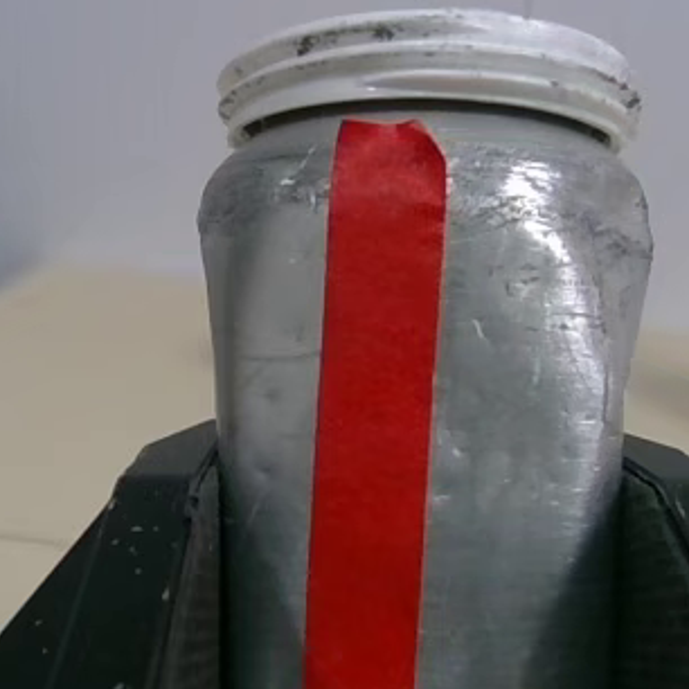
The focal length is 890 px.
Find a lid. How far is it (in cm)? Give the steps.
Pixel: (494, 57)
Edges: (221, 74), (631, 79)
Span in pixels = √((631 - 221)² + (79 - 74)²) = 410 px
True span ≈ 3.9 cm
Distance = focal length × true span / span in pixels = 890 × 3.9 / 410 = 8.5 cm
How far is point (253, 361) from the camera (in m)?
0.078
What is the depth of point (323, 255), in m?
0.074
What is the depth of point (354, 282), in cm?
7.3
